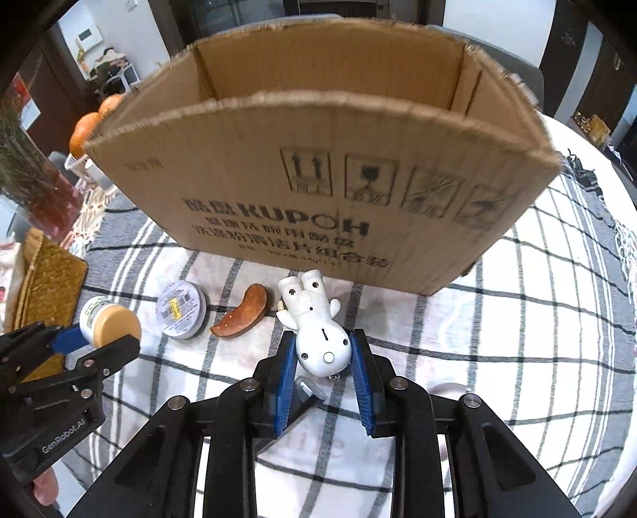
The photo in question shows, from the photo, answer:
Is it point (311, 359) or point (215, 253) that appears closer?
point (311, 359)

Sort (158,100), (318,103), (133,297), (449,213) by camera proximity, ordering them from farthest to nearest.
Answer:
(133,297) → (158,100) → (449,213) → (318,103)

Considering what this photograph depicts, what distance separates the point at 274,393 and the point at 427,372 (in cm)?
13.2

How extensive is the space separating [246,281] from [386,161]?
161 millimetres

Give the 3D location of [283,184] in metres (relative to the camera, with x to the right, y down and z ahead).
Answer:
(-0.015, -0.035, 0.091)

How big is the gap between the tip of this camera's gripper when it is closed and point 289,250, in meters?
0.063

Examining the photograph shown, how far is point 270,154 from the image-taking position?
0.246 feet

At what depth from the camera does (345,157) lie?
0.070 m

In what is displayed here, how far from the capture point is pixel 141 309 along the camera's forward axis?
0.197 m

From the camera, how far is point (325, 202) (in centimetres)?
9.5

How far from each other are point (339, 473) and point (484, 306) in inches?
6.98

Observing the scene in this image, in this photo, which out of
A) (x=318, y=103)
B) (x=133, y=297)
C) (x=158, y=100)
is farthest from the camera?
(x=133, y=297)

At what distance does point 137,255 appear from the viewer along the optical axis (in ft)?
0.728

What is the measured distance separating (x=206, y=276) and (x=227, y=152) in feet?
0.500

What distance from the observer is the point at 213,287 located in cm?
20.0

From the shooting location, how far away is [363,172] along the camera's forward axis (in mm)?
74

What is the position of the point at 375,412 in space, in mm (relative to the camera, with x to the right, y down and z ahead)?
(17, 43, 67)

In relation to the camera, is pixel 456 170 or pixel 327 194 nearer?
pixel 456 170

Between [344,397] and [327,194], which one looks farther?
[344,397]

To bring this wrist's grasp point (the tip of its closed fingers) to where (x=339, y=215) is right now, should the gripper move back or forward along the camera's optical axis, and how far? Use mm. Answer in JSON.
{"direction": "back", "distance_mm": 26}

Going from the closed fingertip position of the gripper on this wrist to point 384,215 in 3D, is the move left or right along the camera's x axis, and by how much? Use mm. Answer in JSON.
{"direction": "right", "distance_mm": 24}

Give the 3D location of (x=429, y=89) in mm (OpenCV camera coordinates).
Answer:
(86, -149, 142)

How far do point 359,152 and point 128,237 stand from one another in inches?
11.91

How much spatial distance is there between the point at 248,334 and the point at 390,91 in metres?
0.231

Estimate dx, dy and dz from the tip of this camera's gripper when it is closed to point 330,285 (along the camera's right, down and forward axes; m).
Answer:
(0.005, -0.028, 0.063)

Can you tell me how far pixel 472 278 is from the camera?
184mm

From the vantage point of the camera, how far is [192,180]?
0.098 m
